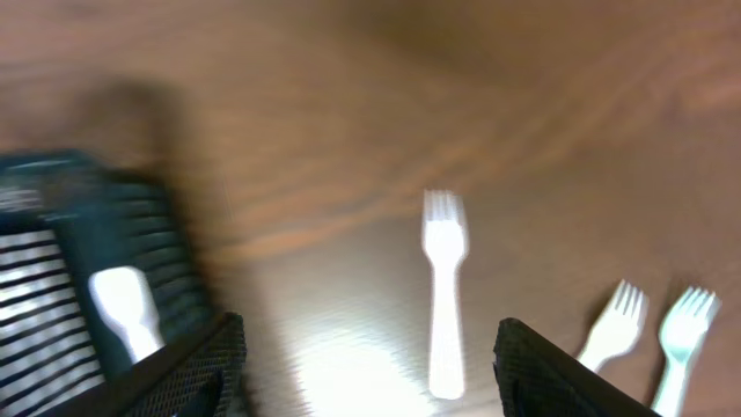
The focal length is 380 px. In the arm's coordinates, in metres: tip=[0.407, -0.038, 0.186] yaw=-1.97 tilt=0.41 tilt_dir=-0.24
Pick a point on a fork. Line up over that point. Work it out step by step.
Fork: pixel (690, 316)
Going straight down, the gripper lands at: (385, 247)
Gap right in the image ≈ 0.224 m
Gap up in the image ≈ -0.048 m
Image right, in the arm's axes = (cos(yaw), sin(yaw)) = (cos(-1.97), sin(-1.97)) = (-0.389, -0.921)
Image up, in the arm's axes = (-sin(yaw), cos(yaw)) = (0.921, -0.389)
Move = gap right × image right + gap up × image up = 0.224 × (-0.389, -0.921) + (-0.048) × (0.921, -0.389) = (-0.131, -0.188) m
Target = tip + move = (0.407, -0.038) + (-0.131, -0.188) = (0.276, -0.226) m
Distance to move = √((-0.131)² + (-0.188)²) = 0.229 m
Lined up before the move (within 0.02 m)? 0.229 ≥ 0.02, so no
